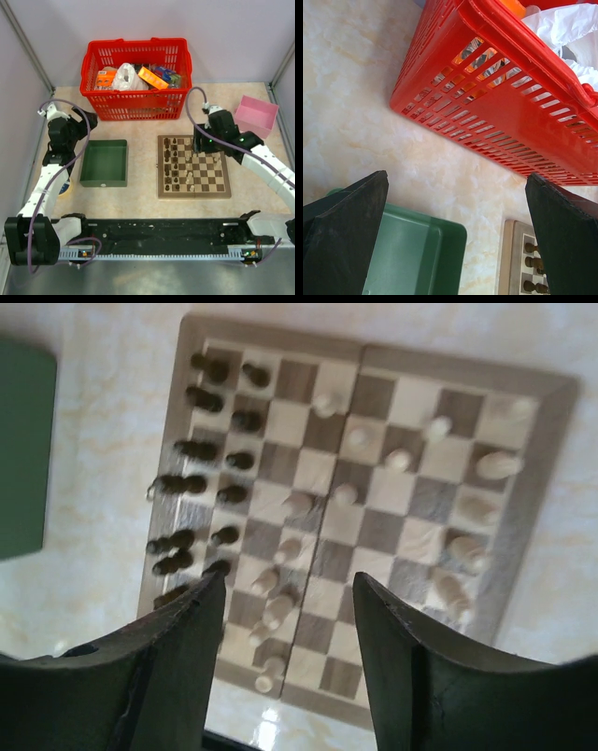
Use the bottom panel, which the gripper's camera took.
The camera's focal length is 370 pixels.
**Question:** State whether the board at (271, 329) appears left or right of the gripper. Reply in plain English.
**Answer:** In the photo, the board at (271, 329) is found to the left of the gripper.

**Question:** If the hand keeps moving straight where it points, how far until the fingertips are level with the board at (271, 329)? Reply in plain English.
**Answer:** The forward distance from the fingertips along the gripper's pointing direction to the board at (271, 329) is 204 mm.

